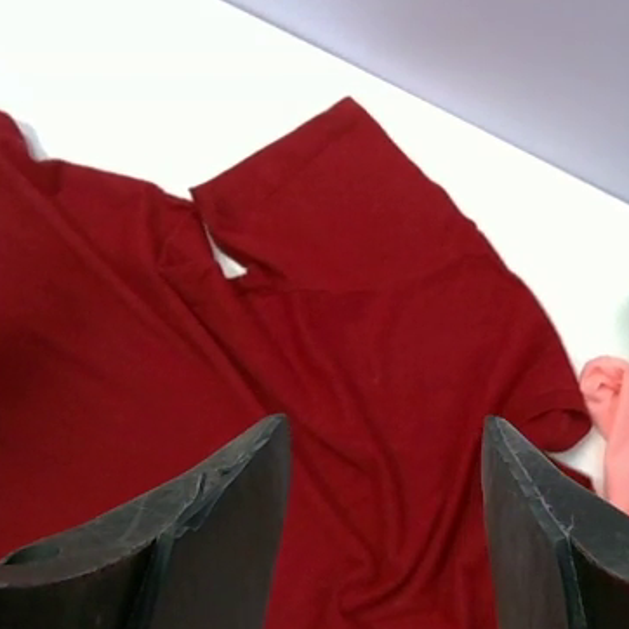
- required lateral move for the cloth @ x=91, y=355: left
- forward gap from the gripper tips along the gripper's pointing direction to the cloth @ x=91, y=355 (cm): 24
